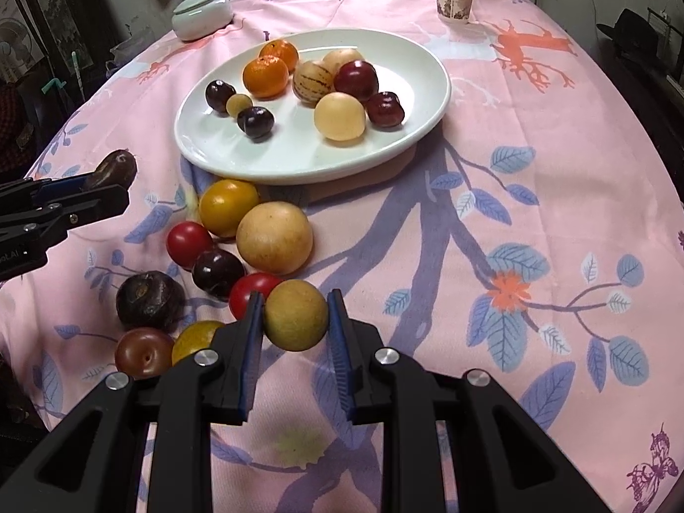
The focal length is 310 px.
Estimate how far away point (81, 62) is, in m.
1.249
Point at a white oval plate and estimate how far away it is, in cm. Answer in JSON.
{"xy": [294, 157], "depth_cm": 23.4}
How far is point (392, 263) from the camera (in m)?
0.172
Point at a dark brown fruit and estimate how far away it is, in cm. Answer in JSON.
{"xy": [151, 300], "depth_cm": 16.8}
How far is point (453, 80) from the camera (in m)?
0.260
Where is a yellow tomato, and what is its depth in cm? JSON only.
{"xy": [225, 201], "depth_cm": 19.0}
